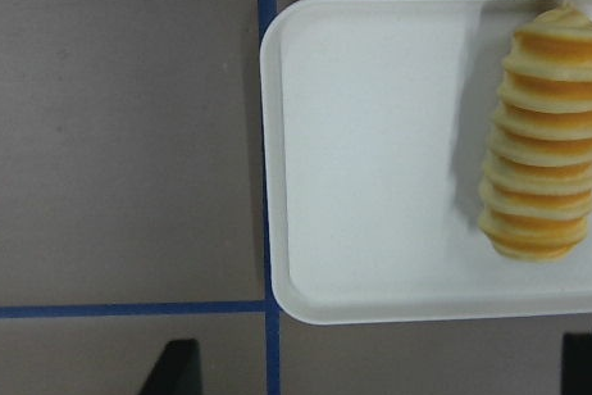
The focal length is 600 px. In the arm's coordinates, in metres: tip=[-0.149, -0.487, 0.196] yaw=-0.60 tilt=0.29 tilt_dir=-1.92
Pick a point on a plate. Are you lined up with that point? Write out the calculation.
Plate: at (379, 84)
Spot straight below the gripper: (327, 102)
Gap right in the image ≈ 0.030 m
Gap up in the image ≈ 0.011 m
Image right, in the arm's axes = (cos(yaw), sin(yaw)) = (cos(-0.60), sin(-0.60)) = (0.825, -0.565)
Image up, in the arm's axes = (-sin(yaw), cos(yaw)) = (0.565, 0.825)
Move = gap right × image right + gap up × image up = 0.030 × (0.825, -0.565) + 0.011 × (0.565, 0.825) = (0.031, -0.008) m
Target = tip + move = (-0.149, -0.487) + (0.031, -0.008) = (-0.118, -0.495) m
Length of the move = √(0.031² + (-0.008)²) = 0.032 m
Lined up (within 0.02 m)? 0.032 ≥ 0.02, so no
